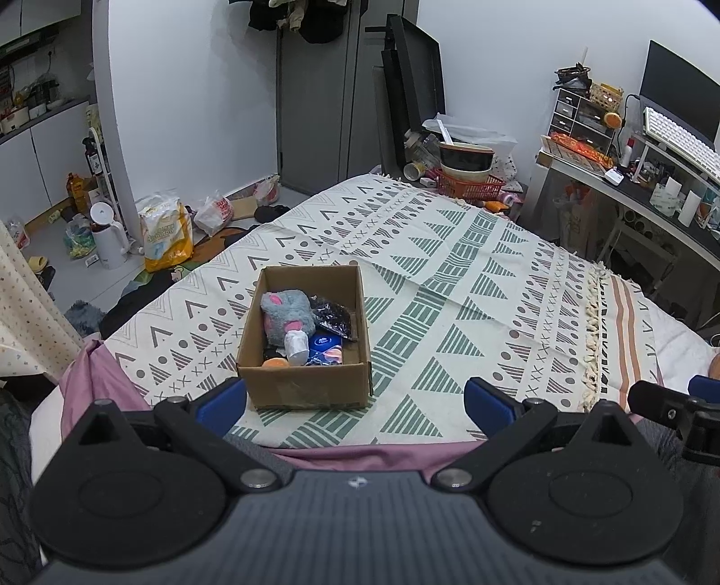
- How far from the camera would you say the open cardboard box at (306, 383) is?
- 368 mm or so.
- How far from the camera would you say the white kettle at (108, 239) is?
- 1158 mm or so.
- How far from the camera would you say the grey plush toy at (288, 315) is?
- 445 mm or so.
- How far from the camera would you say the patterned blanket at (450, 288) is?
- 591 mm or so.
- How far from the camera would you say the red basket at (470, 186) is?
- 853 mm or so.
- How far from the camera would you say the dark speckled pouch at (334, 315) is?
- 490 mm or so.
